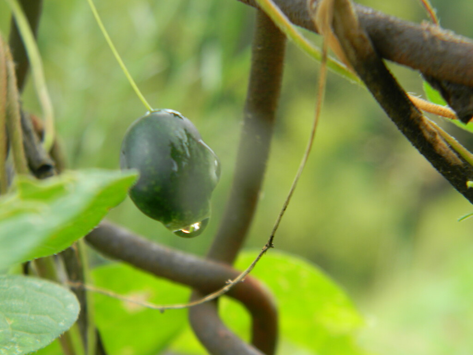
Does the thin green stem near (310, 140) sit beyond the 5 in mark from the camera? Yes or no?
no

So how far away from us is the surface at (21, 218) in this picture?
~2.3 in

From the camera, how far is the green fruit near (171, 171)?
~3.1 in

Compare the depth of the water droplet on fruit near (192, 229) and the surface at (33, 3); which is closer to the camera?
the water droplet on fruit near (192, 229)

